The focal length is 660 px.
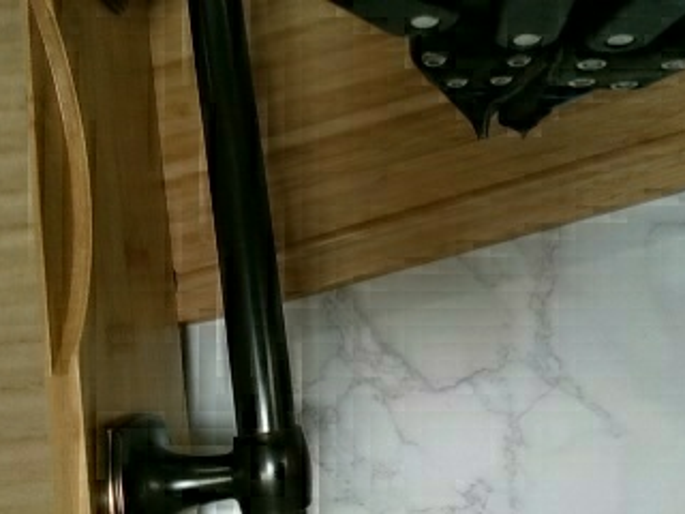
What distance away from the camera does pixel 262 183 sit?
0.261m

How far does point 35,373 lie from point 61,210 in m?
0.112

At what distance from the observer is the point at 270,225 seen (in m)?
0.260

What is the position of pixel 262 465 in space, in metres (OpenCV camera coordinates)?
(-0.028, 0.073, 0.233)

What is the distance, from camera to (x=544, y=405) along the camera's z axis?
11.86 inches

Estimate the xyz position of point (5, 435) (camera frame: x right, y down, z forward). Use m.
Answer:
(-0.156, 0.083, 0.314)

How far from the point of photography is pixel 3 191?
332mm

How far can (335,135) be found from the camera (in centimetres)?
32.3

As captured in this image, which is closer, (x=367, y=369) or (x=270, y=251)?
(x=270, y=251)

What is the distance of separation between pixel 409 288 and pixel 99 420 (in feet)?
0.491

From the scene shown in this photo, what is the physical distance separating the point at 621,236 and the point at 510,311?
0.063 meters

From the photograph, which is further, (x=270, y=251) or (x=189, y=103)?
(x=189, y=103)

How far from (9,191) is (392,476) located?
230 millimetres

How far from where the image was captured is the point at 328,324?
0.320m

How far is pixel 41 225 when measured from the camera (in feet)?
0.763

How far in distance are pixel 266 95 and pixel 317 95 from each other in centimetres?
2.6

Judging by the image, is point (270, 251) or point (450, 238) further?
point (450, 238)

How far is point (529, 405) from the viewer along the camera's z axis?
30.2 centimetres

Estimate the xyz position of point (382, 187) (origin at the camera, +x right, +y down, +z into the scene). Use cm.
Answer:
(1.9, -3.4, 31.8)

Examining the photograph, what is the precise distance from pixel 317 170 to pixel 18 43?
0.547ft

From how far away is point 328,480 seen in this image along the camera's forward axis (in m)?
0.310
